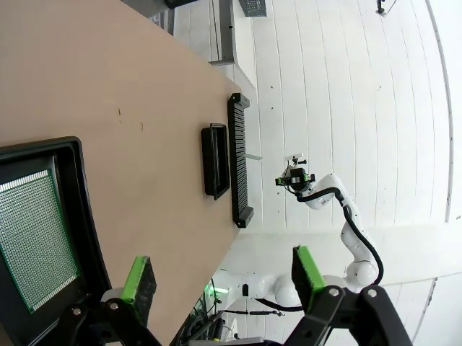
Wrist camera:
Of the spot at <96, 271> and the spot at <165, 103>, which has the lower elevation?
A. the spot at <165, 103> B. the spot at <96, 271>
A.
